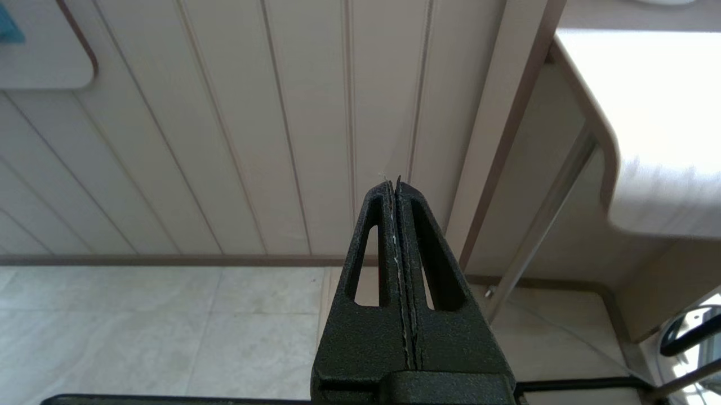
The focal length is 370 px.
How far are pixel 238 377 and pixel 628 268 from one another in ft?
3.208

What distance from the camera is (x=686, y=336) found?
0.866 m

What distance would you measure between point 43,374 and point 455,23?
1152mm

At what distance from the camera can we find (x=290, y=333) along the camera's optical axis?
2.977ft

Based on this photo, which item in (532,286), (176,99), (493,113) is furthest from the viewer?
(532,286)

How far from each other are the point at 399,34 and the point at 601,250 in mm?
701

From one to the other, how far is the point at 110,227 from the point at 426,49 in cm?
85.7

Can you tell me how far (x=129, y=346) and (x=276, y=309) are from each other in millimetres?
360

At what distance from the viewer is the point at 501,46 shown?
51.1 cm

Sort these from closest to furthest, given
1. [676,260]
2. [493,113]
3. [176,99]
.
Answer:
[493,113]
[176,99]
[676,260]

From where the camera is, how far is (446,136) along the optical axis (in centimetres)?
70.0

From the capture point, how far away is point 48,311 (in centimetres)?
96.3

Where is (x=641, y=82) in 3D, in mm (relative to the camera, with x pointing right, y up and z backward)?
(242, 109, -318)

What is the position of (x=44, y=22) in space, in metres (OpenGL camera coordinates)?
(-0.460, 0.270, -0.540)

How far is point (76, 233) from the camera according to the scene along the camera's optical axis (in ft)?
3.085

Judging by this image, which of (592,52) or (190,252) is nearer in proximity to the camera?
(592,52)

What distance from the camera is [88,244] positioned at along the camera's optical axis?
3.211 feet

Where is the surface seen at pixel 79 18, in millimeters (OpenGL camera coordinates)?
(-415, 280, -546)

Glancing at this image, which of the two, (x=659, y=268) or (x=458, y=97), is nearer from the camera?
(x=458, y=97)

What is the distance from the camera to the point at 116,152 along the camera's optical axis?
737 millimetres

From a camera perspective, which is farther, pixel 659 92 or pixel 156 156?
pixel 156 156

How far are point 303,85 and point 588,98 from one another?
44.4 cm

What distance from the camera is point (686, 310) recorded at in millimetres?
782
